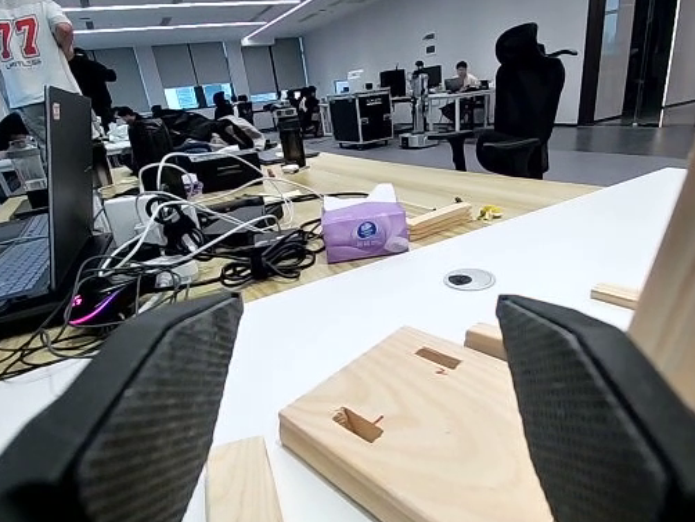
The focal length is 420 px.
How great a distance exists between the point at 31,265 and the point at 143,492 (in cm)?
68.0

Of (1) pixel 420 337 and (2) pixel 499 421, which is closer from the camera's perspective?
(2) pixel 499 421

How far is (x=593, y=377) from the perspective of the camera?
59mm

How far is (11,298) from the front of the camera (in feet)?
1.646

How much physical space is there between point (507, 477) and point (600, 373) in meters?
0.166

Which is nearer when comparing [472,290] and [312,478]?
[312,478]

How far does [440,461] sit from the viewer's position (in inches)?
8.16

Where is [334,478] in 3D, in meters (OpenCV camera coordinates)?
(-0.007, 0.121, 0.225)

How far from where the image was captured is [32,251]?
26.47 inches

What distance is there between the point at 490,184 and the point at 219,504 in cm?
85.8

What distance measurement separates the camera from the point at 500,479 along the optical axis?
0.192 m

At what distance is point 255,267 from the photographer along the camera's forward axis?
568 millimetres

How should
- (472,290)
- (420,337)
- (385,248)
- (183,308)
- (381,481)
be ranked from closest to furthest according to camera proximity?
(183,308) → (381,481) → (420,337) → (472,290) → (385,248)

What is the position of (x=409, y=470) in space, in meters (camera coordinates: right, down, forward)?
(0.031, 0.107, 0.205)

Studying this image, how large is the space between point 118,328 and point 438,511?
0.170 m

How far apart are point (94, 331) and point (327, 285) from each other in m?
0.255

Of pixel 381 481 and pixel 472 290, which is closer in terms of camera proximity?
pixel 381 481

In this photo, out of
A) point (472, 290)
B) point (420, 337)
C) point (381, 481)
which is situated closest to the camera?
point (381, 481)

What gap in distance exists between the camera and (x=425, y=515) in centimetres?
18.0

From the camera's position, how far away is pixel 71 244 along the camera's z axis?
577 millimetres

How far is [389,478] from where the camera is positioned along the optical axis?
20.2 centimetres

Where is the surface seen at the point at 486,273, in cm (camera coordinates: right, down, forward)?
(16.4, 1.4, 48.3)
